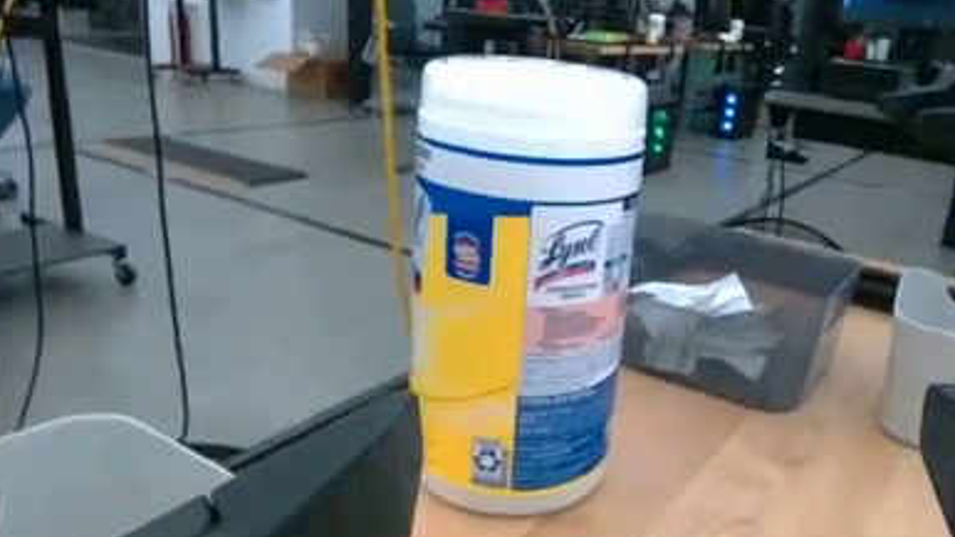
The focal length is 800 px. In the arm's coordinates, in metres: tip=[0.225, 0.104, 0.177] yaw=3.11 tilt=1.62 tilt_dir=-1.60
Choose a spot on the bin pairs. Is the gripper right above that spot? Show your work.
Bin pairs: at (805, 330)
Going straight down, the gripper lands: below the picture
Gap right in the picture ≈ 0.134 m
Gap up in the picture ≈ 0.371 m
Picture right, in the arm's axes = (cos(yaw), sin(yaw)) = (cos(3.11), sin(3.11)) = (-1.000, 0.032)
Picture up, in the arm's axes = (-sin(yaw), cos(yaw)) = (-0.032, -1.000)
Move = gap right × picture right + gap up × picture up = 0.134 × (-1.000, 0.032) + 0.371 × (-0.032, -1.000) = (-0.146, -0.367) m
Target = tip + move = (0.225, 0.104) + (-0.146, -0.367) = (0.079, -0.263) m
Distance to move = √((-0.146)² + (-0.367)²) = 0.395 m
Lined up (within 0.02 m)? 0.395 ≥ 0.02, so no
